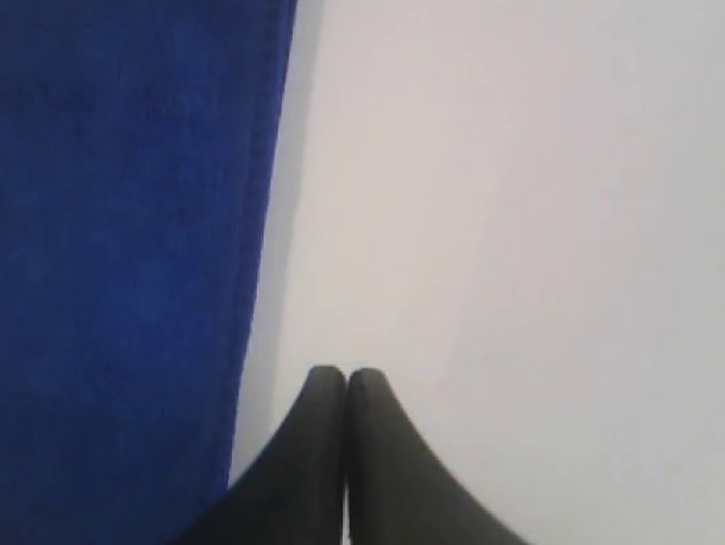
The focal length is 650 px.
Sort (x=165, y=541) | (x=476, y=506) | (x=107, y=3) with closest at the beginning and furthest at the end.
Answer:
(x=476, y=506) < (x=107, y=3) < (x=165, y=541)

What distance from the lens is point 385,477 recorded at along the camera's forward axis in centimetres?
8.2

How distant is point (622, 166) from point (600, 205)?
0.011m

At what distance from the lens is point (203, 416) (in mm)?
180

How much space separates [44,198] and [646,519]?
0.588ft

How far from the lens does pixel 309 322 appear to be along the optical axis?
0.575 ft

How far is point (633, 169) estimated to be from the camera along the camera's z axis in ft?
0.537

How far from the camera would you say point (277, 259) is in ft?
0.564

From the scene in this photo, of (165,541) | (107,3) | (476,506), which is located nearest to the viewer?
(476,506)

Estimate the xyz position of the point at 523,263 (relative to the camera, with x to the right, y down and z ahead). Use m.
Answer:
(0.042, -0.002, 0.170)

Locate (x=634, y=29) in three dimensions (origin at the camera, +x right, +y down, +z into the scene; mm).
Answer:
(65, -58, 157)

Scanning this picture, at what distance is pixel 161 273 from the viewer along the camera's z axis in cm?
16.8

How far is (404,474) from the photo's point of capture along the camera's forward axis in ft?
0.271

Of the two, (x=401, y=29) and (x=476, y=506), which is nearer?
(x=476, y=506)

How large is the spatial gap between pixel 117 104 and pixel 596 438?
0.150 m

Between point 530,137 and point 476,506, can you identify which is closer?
point 476,506

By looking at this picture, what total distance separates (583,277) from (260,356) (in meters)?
0.088

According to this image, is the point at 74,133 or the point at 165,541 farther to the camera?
the point at 165,541

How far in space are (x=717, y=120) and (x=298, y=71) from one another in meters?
0.103

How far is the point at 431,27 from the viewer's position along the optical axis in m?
0.159

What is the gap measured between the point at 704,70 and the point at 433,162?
2.67 inches

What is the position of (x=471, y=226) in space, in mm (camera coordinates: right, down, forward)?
(28, -12, 168)

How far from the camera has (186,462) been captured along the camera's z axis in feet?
0.599
